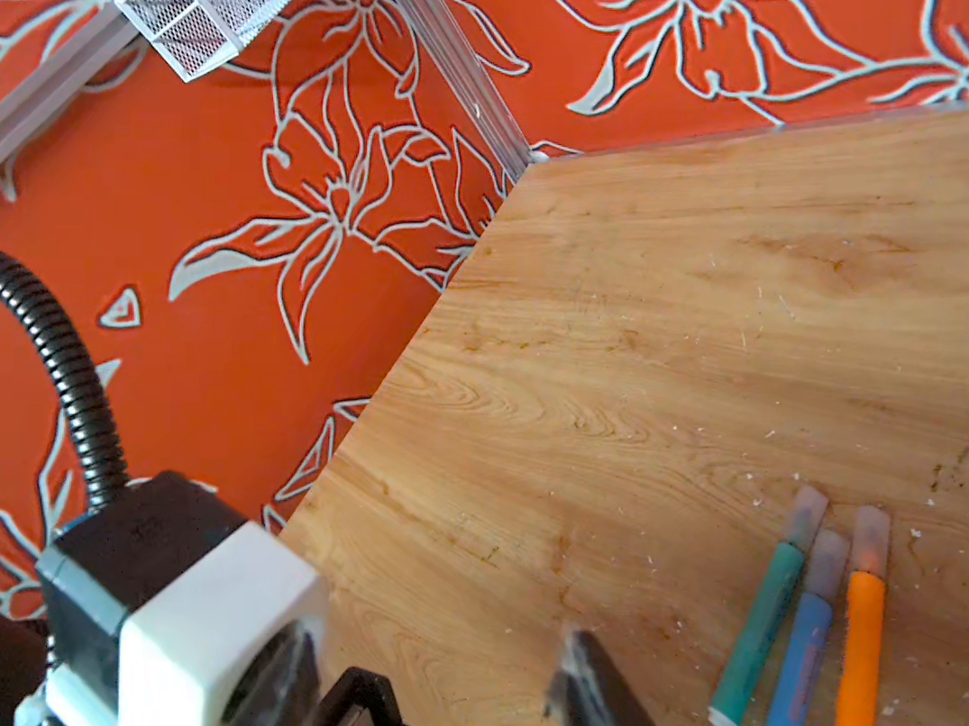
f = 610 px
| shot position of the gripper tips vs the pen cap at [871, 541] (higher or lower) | Lower. |
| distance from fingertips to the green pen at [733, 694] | 29.6 centimeters. |
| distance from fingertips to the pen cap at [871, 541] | 32.6 centimeters. |
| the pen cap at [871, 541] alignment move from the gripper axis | Right by 23.1 centimeters, down by 15.4 centimeters. |
